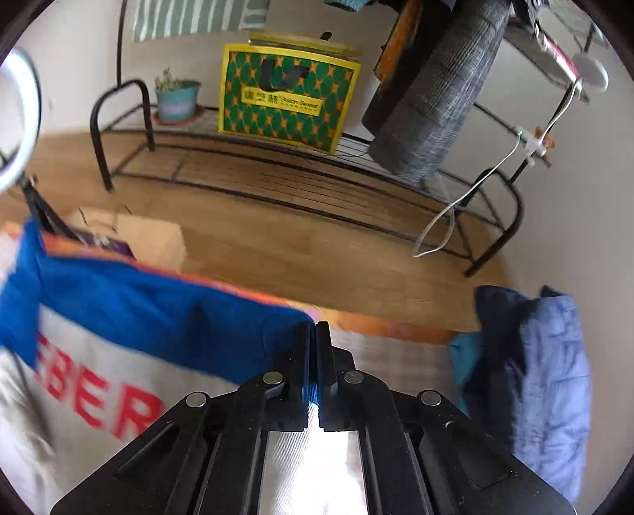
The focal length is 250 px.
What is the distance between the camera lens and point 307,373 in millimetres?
80

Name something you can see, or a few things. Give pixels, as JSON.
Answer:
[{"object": "black wire rack", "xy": [276, 174]}]

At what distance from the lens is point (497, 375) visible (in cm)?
13.6

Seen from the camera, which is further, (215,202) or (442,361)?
(215,202)

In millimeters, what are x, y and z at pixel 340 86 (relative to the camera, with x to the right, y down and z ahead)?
(53, -384, 458)

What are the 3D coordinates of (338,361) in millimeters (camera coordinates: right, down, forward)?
(8, 39, 87)

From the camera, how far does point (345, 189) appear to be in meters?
0.95

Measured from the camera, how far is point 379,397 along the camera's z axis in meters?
0.06

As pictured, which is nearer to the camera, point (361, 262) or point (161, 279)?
point (161, 279)

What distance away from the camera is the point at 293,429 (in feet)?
0.20

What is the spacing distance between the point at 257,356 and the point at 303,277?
20.05 inches

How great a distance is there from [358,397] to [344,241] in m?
0.73

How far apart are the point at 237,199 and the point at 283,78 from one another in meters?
0.44

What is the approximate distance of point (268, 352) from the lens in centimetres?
14.7

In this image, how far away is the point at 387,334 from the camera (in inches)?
8.96

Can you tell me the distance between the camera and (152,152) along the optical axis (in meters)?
0.84

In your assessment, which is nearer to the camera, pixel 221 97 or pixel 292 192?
pixel 221 97

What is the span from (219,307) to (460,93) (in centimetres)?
50.9
